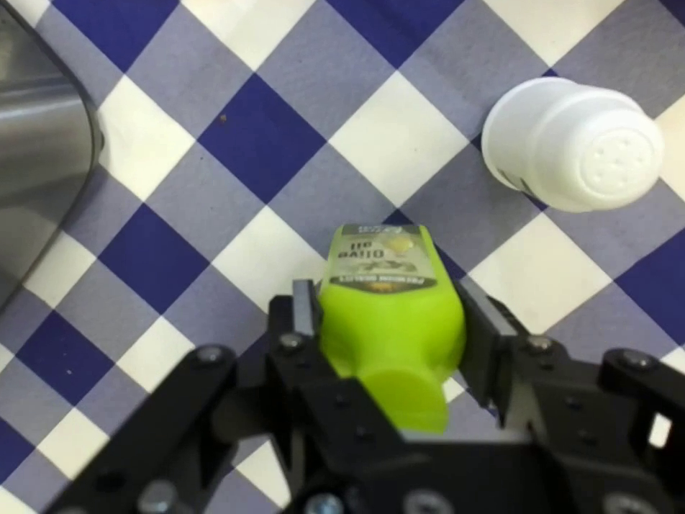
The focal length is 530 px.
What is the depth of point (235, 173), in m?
0.25
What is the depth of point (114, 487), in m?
0.08
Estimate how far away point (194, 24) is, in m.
0.23
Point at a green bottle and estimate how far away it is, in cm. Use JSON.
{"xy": [392, 327], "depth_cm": 13.7}
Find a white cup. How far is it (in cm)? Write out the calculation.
Location: (571, 140)
Opposite edges: (558, 208), (587, 85)
Size in the image = √((587 − 558)² + (208 − 85)²) = 126 px
True size ≈ 3.9 cm
Depth = focal length × true size ÷ size in the image = 530 × 3.9 ÷ 126 = 16.4 cm
